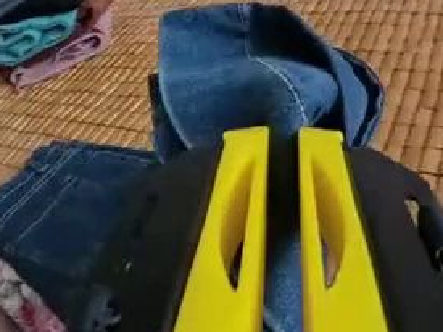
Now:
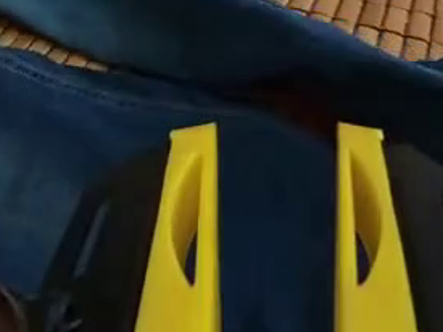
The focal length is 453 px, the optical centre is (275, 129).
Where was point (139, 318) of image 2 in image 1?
moved
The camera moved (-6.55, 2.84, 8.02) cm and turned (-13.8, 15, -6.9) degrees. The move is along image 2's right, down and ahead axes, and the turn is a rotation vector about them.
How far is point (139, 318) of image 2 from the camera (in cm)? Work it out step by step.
In image 1: it moved, so can't triangulate
Depth by eye ≈ 6.9 cm
